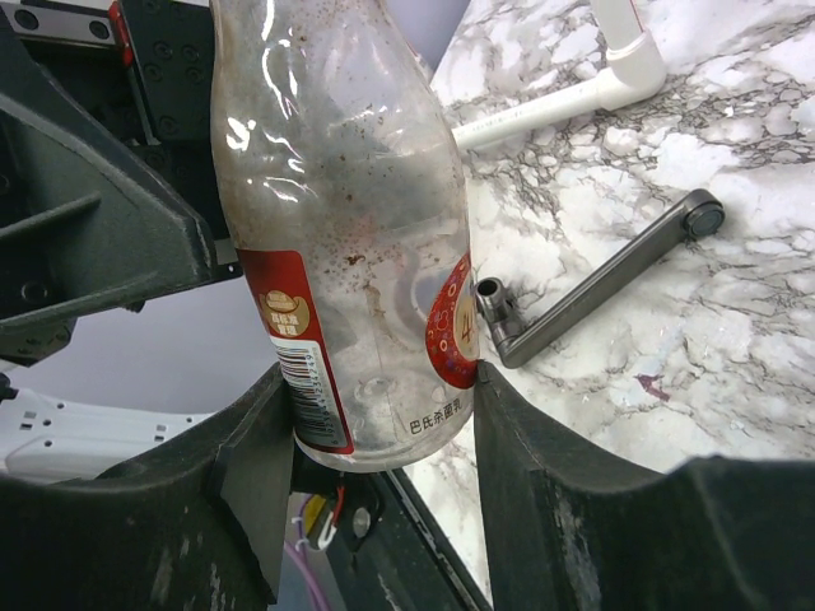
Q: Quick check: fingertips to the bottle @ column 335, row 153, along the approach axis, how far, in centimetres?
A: 0.7 centimetres.
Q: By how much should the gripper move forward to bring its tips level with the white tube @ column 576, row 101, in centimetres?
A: 32.9 centimetres.
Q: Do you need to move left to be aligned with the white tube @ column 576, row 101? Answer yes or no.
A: No.
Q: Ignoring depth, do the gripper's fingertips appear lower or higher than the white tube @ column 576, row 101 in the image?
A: Lower.
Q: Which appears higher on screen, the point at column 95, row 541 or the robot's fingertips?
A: The robot's fingertips.
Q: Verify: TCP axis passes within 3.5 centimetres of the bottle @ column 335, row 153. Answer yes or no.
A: No.
